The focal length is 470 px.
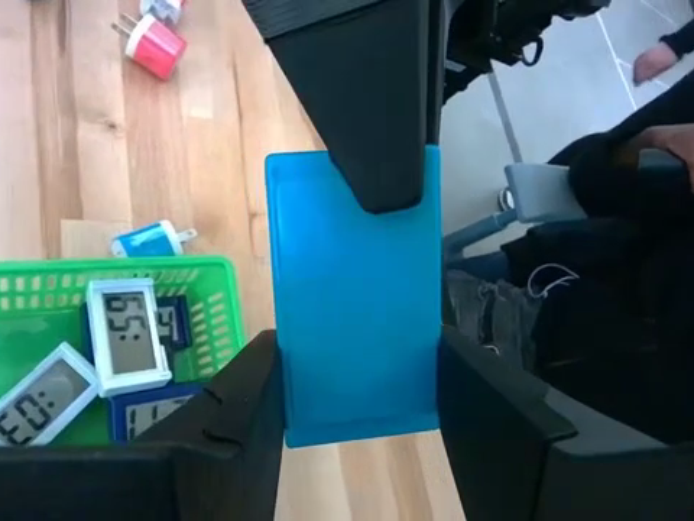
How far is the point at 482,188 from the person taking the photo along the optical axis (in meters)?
1.980

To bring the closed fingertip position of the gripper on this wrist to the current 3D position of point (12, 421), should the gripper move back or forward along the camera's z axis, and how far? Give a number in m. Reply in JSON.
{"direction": "forward", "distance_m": 0.118}

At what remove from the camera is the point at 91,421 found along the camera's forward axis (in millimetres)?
257

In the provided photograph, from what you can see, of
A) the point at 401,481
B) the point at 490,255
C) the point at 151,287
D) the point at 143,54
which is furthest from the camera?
the point at 490,255

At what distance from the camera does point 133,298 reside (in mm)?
257

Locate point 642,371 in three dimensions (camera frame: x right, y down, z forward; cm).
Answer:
(43.4, 16.3, 70.7)

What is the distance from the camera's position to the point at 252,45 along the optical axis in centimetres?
42.7

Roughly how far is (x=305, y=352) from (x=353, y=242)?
24mm

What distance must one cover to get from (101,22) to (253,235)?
199 mm

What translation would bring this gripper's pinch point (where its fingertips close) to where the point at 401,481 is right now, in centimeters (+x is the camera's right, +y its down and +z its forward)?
(3.8, 15.3, 25.8)

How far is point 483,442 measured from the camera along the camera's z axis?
0.076 metres

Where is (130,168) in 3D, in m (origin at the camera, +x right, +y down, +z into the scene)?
(-0.153, -0.065, 0.323)

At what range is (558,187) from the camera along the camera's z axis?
75.8 centimetres

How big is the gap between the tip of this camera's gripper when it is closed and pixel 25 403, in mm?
219

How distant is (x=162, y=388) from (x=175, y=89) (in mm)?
238

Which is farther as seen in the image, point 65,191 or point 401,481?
point 401,481

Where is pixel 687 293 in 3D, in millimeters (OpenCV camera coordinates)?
(482, 46, 685)

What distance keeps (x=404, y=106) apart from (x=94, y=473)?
6.9cm

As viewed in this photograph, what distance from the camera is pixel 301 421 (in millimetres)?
94

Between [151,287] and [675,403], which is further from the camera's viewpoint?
[675,403]

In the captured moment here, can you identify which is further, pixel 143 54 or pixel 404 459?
pixel 404 459

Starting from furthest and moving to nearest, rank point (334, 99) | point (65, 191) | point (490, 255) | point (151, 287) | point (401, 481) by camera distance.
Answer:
point (490, 255), point (401, 481), point (65, 191), point (151, 287), point (334, 99)

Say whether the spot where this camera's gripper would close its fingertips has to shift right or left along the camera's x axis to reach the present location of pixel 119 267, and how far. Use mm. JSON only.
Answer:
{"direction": "left", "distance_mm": 128}

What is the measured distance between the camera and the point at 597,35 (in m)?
3.385

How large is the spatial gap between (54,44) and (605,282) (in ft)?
2.822

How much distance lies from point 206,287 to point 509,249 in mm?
886

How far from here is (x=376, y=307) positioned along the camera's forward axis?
0.093 metres
